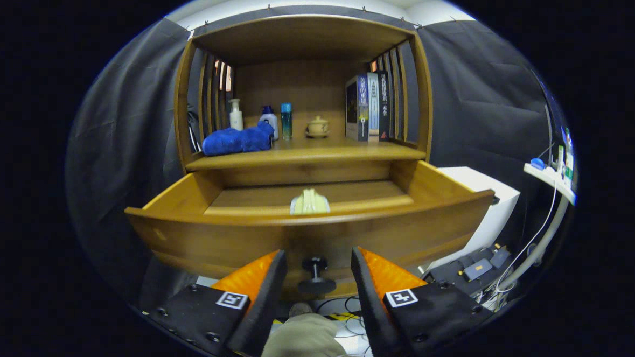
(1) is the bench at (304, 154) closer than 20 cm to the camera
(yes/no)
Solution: No
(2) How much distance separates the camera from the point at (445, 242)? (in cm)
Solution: Estimated at 16.3 cm.
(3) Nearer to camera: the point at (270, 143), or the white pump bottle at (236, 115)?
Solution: That's the point at (270, 143).
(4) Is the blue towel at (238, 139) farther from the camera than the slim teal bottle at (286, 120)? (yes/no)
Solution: No
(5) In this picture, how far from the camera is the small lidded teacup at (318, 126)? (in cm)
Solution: About 58.7 cm from the camera.
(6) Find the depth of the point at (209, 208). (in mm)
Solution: It's roughly 361 mm from the lens.
